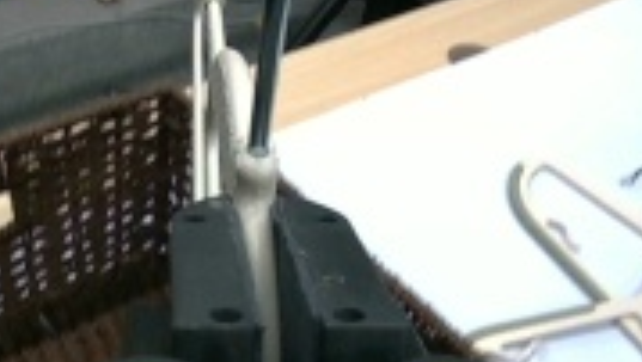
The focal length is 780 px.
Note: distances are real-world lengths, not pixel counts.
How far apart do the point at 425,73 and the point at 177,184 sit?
1.051 feet

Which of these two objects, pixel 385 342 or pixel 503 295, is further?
pixel 503 295

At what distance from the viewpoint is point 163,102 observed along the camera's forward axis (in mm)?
364

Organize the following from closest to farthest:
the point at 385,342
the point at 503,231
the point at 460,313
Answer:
the point at 385,342 < the point at 460,313 < the point at 503,231

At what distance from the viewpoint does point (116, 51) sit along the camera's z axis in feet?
5.81

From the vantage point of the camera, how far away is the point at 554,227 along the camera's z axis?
51.6 cm

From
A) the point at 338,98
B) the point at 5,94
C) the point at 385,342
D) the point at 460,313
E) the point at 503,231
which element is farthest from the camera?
the point at 5,94

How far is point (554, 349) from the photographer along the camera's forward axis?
1.446 ft

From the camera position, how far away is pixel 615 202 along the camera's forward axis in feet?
1.79

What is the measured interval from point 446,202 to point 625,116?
0.617 ft

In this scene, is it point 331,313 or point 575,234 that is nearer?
point 331,313

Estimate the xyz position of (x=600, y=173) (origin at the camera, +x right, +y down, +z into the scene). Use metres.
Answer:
(0.185, -0.004, 0.566)

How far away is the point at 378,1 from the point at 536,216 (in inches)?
52.06

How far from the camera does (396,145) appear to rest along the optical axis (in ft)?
1.83

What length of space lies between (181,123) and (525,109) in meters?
0.32

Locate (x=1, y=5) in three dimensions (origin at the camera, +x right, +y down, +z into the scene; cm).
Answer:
(-79.8, -44.2, 186.1)

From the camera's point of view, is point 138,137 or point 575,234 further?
point 575,234

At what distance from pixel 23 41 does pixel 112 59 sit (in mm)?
228

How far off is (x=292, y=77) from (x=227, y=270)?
0.56 meters

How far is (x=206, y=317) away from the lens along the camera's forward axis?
0.256 feet

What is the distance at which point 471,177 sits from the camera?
542mm

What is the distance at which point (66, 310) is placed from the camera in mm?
391

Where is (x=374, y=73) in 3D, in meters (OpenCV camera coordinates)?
(0.041, -0.087, 0.655)
